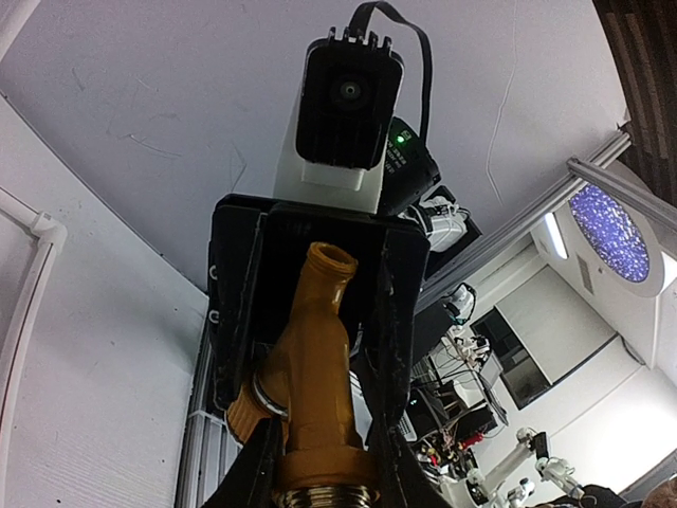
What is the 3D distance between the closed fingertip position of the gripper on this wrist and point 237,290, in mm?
53

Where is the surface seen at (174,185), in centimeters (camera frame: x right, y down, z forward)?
(-26.4, -10.5, 56.8)

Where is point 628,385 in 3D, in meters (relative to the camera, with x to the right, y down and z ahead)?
(3.802, 1.755, 3.233)

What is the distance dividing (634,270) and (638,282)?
0.133m

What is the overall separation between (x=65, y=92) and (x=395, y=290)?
0.632 m

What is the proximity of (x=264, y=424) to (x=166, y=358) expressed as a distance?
43.8 centimetres

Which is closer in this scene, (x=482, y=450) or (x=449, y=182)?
(x=449, y=182)

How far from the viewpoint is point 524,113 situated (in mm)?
584

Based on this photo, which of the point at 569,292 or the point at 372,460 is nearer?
the point at 372,460

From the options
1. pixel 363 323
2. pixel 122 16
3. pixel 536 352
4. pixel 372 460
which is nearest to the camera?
pixel 372 460

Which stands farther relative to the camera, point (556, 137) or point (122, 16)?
point (556, 137)

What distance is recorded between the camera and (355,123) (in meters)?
0.142

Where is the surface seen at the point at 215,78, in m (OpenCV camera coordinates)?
(-0.178, -0.262, 0.500)

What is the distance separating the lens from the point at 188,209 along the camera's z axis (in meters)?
0.593

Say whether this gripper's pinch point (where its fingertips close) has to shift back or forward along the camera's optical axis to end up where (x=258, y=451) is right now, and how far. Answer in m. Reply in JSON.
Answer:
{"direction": "back", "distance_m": 0.017}

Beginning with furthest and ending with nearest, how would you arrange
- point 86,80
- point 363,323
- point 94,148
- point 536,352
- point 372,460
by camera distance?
point 536,352 > point 94,148 > point 86,80 > point 363,323 > point 372,460

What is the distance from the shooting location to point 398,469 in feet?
0.233

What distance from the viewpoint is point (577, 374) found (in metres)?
3.826

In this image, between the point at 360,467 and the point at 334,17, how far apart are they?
1.896 ft

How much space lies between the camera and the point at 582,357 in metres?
3.919

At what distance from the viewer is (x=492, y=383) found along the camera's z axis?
2.453 m

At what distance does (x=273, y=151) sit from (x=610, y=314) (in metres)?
5.061

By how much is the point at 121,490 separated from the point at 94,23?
0.645 metres

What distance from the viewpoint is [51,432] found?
0.802ft

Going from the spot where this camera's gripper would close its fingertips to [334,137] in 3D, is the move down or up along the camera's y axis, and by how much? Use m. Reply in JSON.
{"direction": "up", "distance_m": 0.099}

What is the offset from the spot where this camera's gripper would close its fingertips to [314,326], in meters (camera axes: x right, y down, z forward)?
(-0.005, -0.028, 0.014)

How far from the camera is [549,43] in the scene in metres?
0.518
